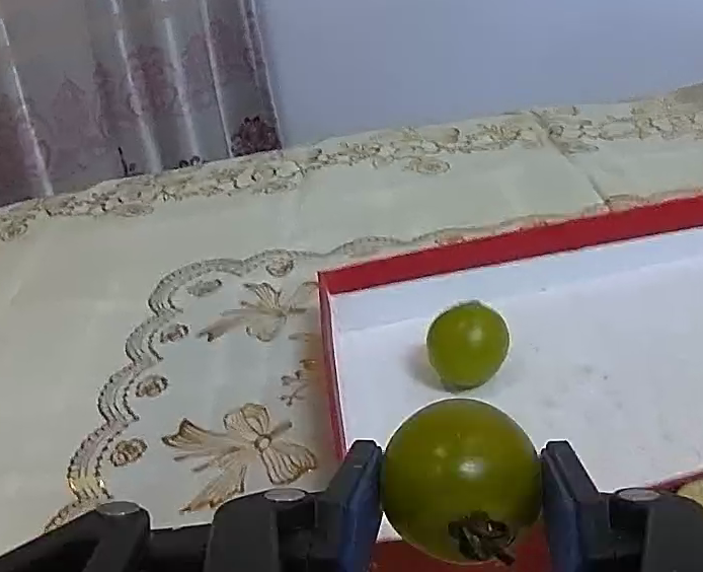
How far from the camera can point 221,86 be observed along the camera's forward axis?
53.94 inches

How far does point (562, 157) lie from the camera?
55.3 centimetres

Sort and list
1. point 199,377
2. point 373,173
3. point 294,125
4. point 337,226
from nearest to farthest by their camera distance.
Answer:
point 199,377, point 337,226, point 373,173, point 294,125

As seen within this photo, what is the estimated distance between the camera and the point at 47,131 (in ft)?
3.256

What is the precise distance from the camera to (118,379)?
38.2 centimetres

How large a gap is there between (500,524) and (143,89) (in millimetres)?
1205

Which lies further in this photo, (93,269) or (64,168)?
(64,168)

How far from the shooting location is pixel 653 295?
354mm

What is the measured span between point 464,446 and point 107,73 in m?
1.144

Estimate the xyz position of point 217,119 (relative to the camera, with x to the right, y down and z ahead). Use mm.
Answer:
(-253, -305, 1368)

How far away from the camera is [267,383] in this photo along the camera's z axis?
35.4 cm

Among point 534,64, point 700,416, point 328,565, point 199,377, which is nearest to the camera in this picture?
point 328,565

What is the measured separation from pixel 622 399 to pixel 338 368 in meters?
0.128

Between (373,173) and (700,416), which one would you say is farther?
(373,173)

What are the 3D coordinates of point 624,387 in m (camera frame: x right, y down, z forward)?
(0.112, 0.043, 0.298)

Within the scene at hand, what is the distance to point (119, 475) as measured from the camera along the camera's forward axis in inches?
12.21

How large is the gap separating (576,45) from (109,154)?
794mm

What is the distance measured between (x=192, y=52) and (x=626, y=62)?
765 millimetres

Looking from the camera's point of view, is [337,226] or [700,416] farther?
[337,226]

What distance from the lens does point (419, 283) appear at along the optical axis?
0.375 m

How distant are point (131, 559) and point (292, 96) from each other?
1.376 m

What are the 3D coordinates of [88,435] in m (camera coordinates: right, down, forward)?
(-0.126, 0.070, 0.339)

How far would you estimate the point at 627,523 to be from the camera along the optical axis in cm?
9.6
